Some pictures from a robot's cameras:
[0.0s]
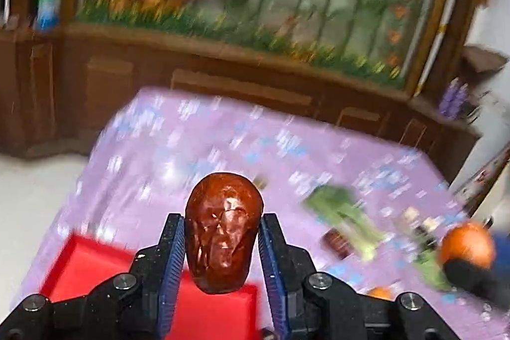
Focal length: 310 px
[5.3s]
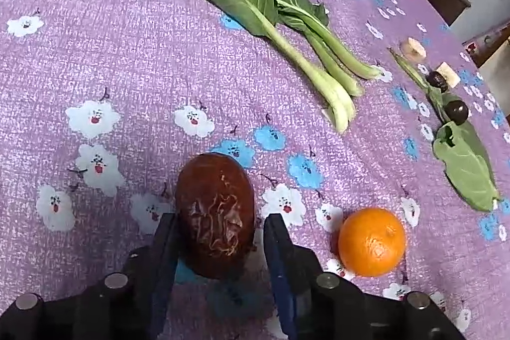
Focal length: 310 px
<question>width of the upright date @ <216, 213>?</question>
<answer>1.2 in</answer>
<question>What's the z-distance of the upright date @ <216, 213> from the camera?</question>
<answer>4.4 in</answer>
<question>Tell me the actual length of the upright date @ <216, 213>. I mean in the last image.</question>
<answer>2.0 in</answer>
